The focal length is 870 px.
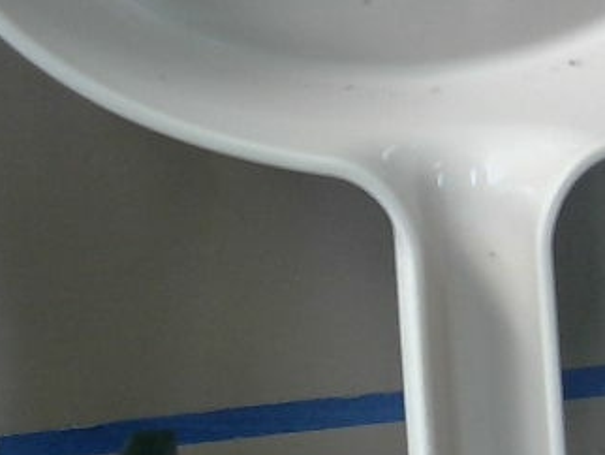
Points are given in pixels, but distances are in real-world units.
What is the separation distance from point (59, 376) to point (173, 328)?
0.03 metres

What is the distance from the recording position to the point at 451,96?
0.701 feet

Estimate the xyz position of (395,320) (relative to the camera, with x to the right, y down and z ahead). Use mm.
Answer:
(26, 26, 239)

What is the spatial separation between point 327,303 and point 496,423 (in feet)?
0.22

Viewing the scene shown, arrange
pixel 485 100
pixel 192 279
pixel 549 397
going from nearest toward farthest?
1. pixel 549 397
2. pixel 485 100
3. pixel 192 279

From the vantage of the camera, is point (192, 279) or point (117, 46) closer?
point (117, 46)

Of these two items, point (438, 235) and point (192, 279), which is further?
point (192, 279)

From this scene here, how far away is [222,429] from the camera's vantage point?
0.792 feet

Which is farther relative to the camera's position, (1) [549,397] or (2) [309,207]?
(2) [309,207]

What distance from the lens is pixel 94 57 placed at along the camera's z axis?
196 millimetres

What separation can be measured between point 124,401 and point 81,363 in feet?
0.05

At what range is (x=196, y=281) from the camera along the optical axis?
0.766ft

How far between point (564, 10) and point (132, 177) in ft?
0.39

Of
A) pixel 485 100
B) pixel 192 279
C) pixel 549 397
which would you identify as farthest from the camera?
pixel 192 279

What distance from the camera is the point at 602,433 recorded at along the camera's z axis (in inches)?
9.76

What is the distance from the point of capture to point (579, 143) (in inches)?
7.64

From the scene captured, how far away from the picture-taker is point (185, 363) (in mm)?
238

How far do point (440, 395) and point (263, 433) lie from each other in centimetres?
7.3

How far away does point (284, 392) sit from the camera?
24.1cm

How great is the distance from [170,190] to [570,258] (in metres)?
0.11

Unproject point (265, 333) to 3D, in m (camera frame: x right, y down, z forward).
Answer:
(-0.010, 0.029, 0.237)

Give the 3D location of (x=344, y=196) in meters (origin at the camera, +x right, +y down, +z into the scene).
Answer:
(0.011, -0.008, 0.230)

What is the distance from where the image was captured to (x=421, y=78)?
21.9cm
